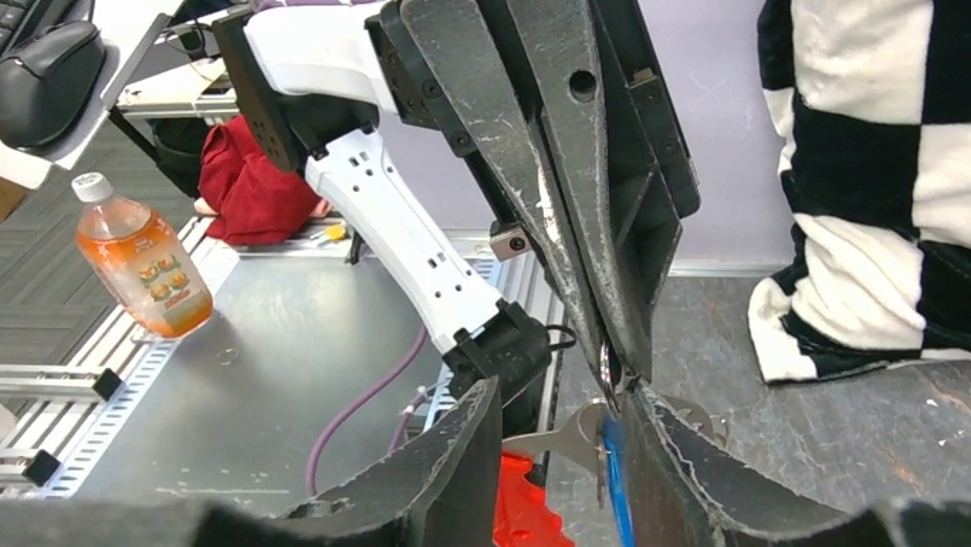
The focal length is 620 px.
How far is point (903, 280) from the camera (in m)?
0.574
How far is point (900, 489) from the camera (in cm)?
55.2
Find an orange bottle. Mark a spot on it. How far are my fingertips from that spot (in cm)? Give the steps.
Where the fingertips would meet: pixel (561, 391), depth ~ 15.0 cm
Orange bottle: pixel (129, 245), depth ~ 64.5 cm
Ahead = object depth - fingertip depth = 64.5 - 15.0 = 49.5 cm
Right of the fingertips ~ -46.2 cm
Down from the fingertips ~ -9.8 cm
Straight-line distance = sqrt(ahead**2 + right**2 + down**2) = sqrt(49.5**2 + (-46.2)**2 + (-9.8)**2) = 68.4 cm
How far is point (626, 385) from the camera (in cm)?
13.7
